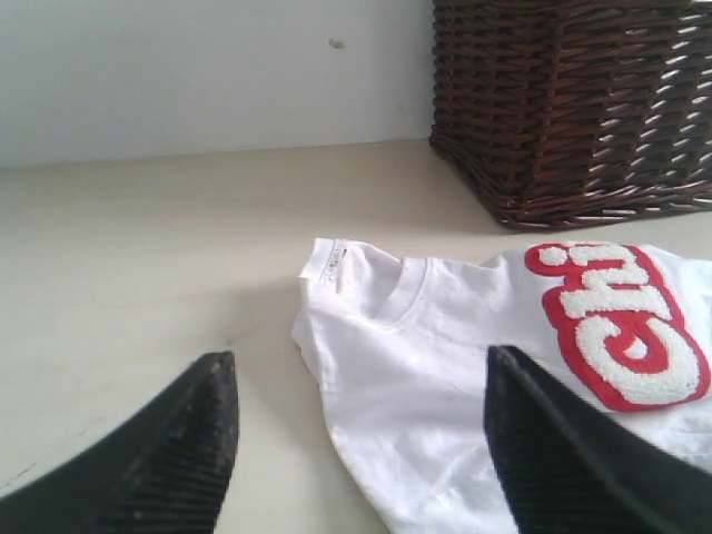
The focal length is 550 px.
Please report the left/right offset of the white T-shirt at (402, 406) from the gripper. Report lengths in m. Number only. Positive means left. -> -0.027
What forward distance along the approach axis separates the fingertips from the basket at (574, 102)? Report lengths in m. Number only. -> 0.364
What's the left-right and up-down distance between where the gripper is pointing and the basket? Report lengths in m. Number only. Count left and down as positive. -> -0.179, -0.020
Compute the up-down displacement of the white T-shirt from the gripper's pointing axis in the end effector's frame. Report lengths in m. Number only. Count down as positive. -> 0.135
